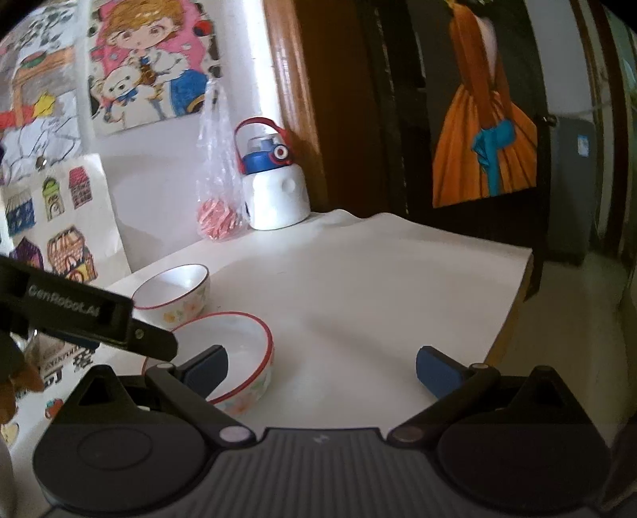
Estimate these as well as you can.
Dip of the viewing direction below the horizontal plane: 24°
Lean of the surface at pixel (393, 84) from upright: 1°
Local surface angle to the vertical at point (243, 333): 17°
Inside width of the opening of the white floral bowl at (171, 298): 8.5cm
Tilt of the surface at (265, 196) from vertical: 2°
